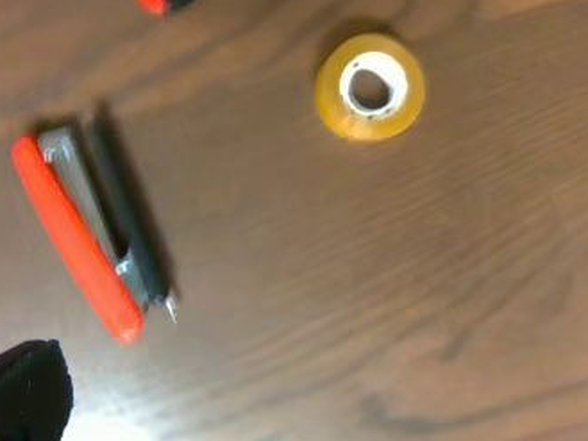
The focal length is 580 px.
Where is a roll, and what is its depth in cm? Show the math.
Position in the image: (370, 75)
Edges: (315, 87), (424, 87)
Apparent size = 424 - 315 = 109 px
Physical size ≈ 5.8 cm
Depth = focal length × physical size / apparent size = 580 × 5.8 / 109 = 30.9 cm
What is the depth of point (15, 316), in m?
0.27
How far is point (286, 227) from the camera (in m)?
0.31
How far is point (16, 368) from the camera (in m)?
0.08
